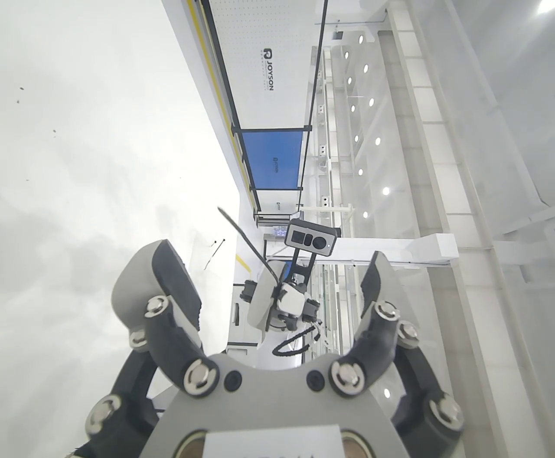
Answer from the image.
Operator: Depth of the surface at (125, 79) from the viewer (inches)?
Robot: roughly 9.2 in
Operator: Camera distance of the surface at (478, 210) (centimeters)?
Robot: roughly 283.8 cm
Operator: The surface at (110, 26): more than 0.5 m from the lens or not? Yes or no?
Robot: no
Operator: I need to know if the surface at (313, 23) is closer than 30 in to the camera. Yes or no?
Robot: no
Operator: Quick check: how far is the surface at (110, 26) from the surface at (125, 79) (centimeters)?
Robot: roughly 5.0 cm
